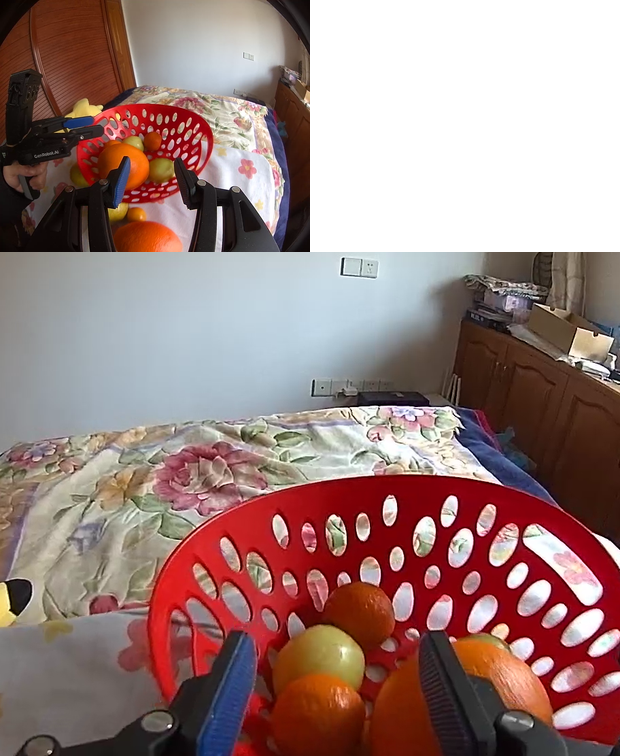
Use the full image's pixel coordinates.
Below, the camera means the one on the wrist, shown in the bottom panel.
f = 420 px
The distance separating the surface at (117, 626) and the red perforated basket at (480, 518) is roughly 0.26 m.
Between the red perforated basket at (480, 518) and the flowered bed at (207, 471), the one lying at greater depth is the flowered bed.
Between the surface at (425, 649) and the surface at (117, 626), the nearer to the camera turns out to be the surface at (425, 649).
